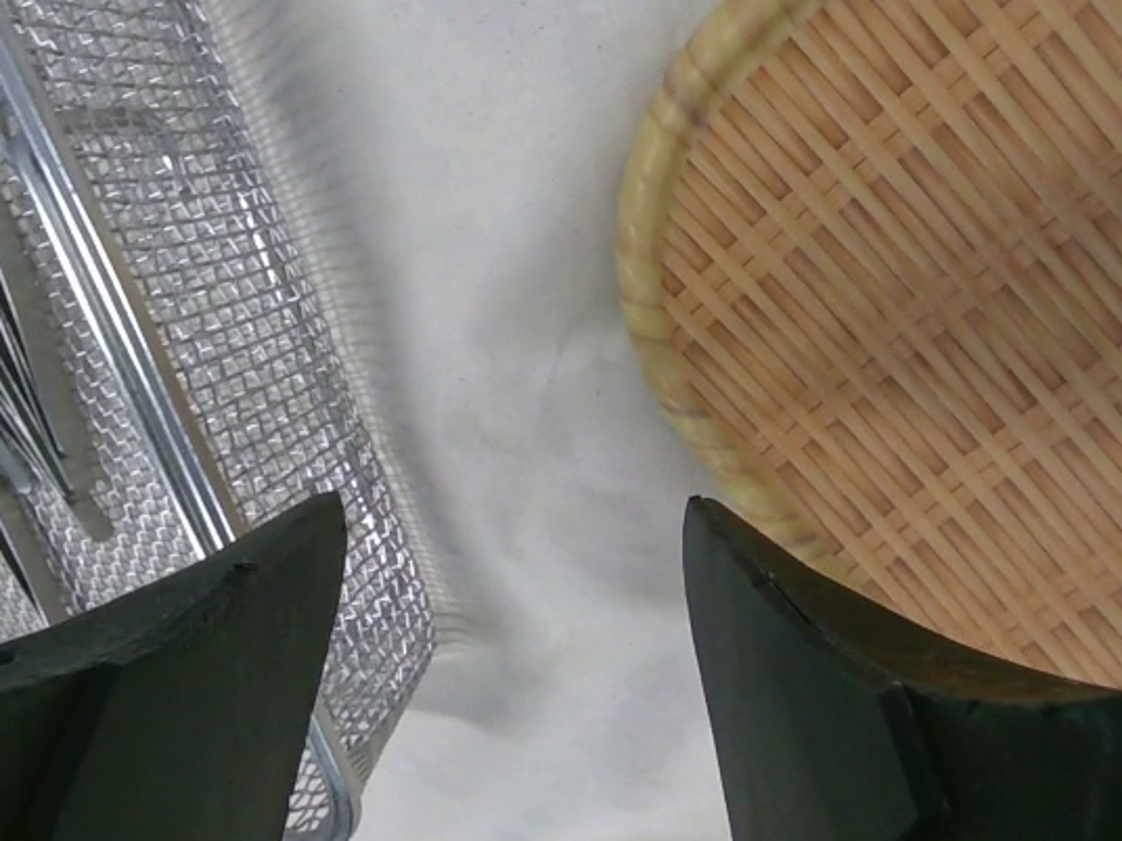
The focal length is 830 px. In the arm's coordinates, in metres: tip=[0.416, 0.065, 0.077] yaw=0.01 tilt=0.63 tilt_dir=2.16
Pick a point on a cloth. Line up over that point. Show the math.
Cloth: pixel (488, 51)
Going straight down, the gripper lands at: (609, 412)
Offset right in the image ≈ -0.029 m
Offset up in the image ≈ 0.080 m
Image right, in the arm's axes = (cos(yaw), sin(yaw)) = (cos(0.01), sin(0.01)) = (1.000, 0.010)
Image up, in the arm's axes = (-sin(yaw), cos(yaw)) = (-0.010, 1.000)
Move = offset right × image right + offset up × image up = -0.029 × (1.000, 0.010) + 0.080 × (-0.010, 1.000) = (-0.030, 0.080) m
New position = tip + move = (0.416, 0.065) + (-0.030, 0.080) = (0.386, 0.145) m
Length of the move = √((-0.030)² + 0.080²) = 0.085 m
Lined up already (within 0.02 m)? 0.085 ≥ 0.02, so no
